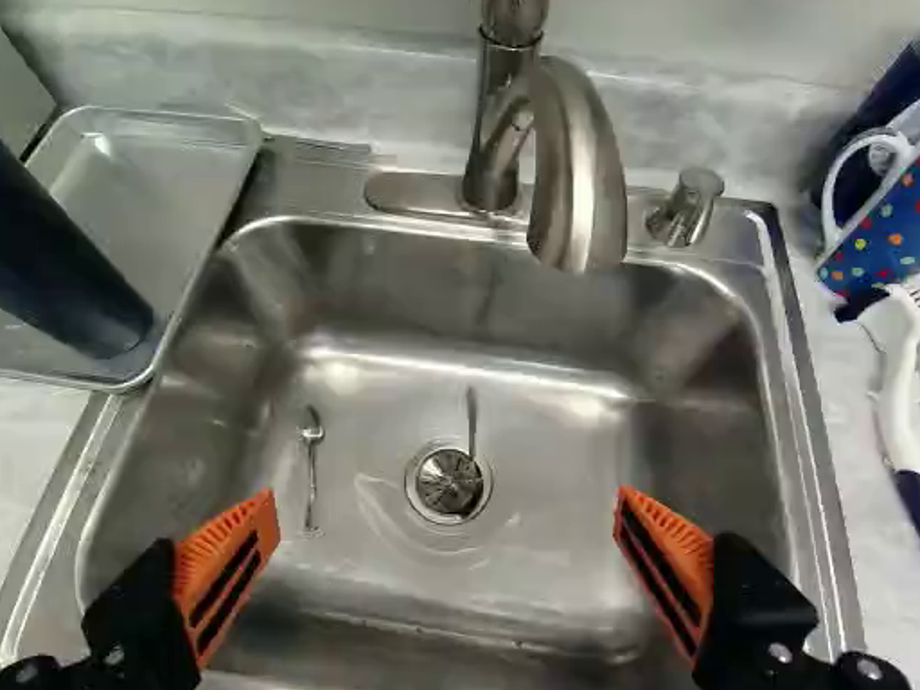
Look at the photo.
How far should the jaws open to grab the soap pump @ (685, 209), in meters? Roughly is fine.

Approximately 0.04 m.

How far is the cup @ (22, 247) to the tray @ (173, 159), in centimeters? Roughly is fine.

Around 28 cm.

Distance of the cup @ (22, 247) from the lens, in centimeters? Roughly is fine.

Its depth is about 27 cm.

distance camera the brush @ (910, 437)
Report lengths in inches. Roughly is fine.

It's 14 in away.

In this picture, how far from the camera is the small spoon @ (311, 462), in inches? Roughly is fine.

It's 22 in away.

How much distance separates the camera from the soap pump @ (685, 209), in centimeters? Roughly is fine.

Maybe 41 cm.

